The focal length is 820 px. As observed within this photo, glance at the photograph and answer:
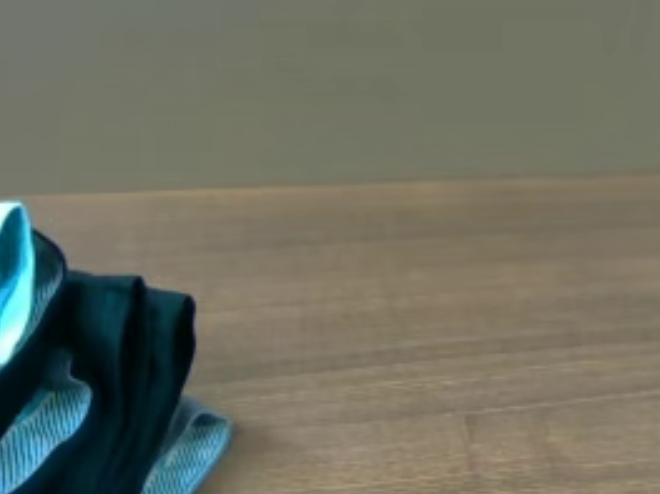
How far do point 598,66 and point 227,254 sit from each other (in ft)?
0.997

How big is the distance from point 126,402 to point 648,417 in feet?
0.775

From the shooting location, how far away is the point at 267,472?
0.354 m

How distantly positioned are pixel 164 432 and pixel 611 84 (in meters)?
0.433

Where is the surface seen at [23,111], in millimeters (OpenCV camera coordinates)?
(-209, -93, 592)

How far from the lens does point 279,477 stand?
352 millimetres

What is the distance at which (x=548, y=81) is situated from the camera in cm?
59.3

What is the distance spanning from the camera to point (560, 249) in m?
0.523

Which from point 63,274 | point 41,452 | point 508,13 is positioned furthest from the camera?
point 508,13

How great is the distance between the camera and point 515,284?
486 mm

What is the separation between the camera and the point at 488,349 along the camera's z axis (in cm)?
42.9

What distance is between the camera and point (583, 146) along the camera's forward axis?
61.8 cm

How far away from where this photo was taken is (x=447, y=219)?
56.5cm

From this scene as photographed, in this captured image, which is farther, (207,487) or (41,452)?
(207,487)

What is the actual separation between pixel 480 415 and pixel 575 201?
0.258 metres

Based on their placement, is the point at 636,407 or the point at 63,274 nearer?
the point at 63,274

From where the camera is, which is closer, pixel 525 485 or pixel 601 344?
pixel 525 485

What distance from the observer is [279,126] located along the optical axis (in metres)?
0.603

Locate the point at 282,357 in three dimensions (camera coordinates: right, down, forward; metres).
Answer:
(-0.024, 0.058, 0.429)

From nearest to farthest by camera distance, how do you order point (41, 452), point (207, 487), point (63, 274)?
point (41, 452) → point (63, 274) → point (207, 487)

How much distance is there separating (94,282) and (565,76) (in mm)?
400

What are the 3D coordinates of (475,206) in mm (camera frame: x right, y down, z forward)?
(106, -29, 584)
